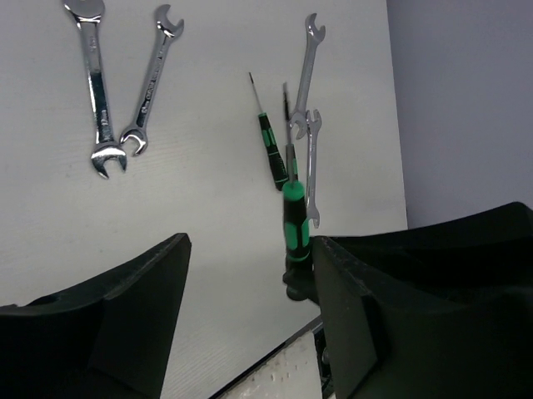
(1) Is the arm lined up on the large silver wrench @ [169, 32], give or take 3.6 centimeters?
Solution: no
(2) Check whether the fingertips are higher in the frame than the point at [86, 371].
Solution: yes
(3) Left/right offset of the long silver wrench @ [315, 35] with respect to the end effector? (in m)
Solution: 0.076 meters right
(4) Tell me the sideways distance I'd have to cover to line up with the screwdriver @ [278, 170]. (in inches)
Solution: 0.9 inches right
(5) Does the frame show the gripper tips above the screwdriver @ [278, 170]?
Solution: no
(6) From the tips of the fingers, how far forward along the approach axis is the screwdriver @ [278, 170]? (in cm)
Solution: 20.5 centimeters
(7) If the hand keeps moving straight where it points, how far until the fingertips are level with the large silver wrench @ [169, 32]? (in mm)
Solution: 241 millimeters
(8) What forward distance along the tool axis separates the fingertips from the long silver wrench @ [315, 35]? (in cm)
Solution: 38.8 centimeters
